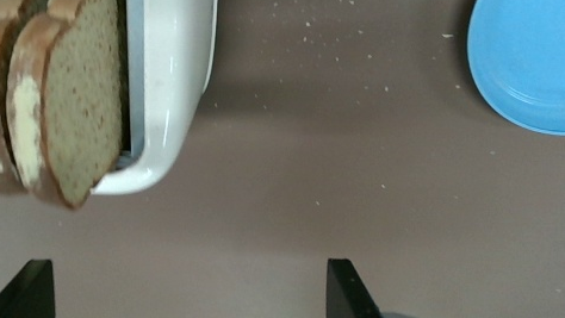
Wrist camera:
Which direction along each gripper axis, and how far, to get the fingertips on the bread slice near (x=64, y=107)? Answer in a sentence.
Go 6.1 cm to the left, 5.2 cm up and 5.2 cm forward.
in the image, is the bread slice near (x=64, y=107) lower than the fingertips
No.
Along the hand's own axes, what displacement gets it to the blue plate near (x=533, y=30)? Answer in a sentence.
It's 27.0 cm to the right, 9.6 cm up and 22.7 cm forward in the gripper's frame.
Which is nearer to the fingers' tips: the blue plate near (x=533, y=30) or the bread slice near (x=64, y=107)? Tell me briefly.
Go with the bread slice.
